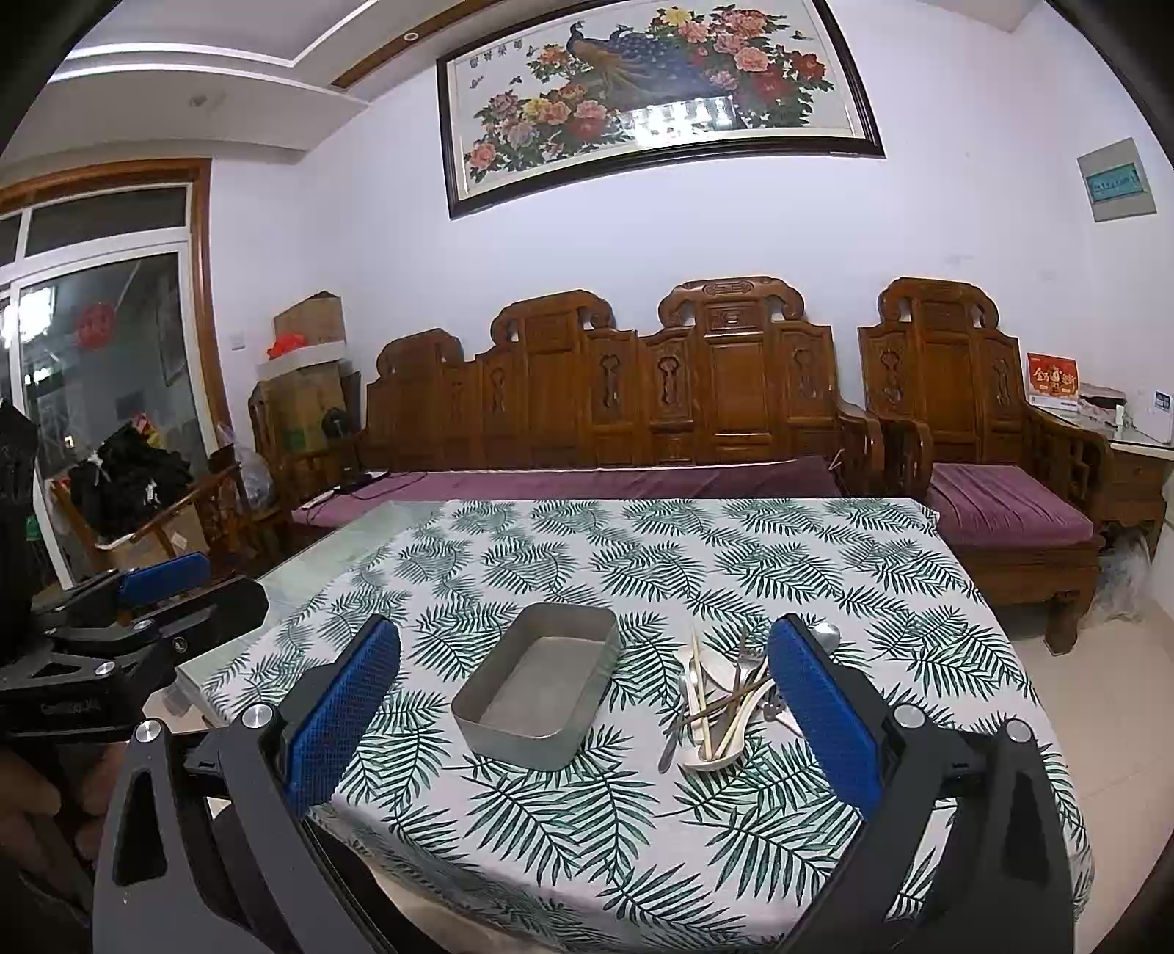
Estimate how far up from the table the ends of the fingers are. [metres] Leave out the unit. 0.284
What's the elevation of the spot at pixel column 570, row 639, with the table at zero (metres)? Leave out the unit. 0.000
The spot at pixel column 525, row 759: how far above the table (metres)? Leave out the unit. 0.017
